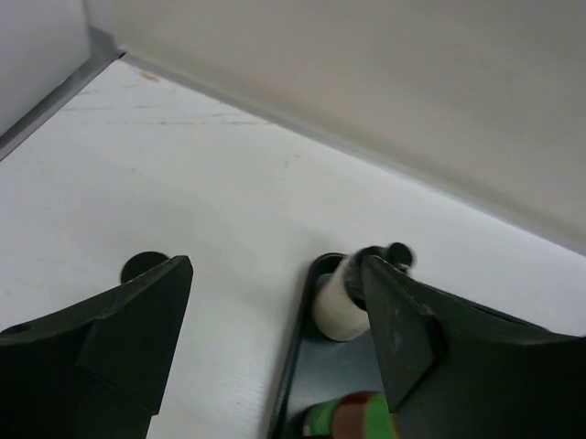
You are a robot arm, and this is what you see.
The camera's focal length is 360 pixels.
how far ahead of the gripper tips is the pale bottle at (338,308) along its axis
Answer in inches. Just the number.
2.7
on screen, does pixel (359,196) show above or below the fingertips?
above
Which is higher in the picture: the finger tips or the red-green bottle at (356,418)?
the finger tips
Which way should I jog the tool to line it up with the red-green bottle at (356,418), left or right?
right
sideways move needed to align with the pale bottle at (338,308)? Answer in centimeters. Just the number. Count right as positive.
+5.3
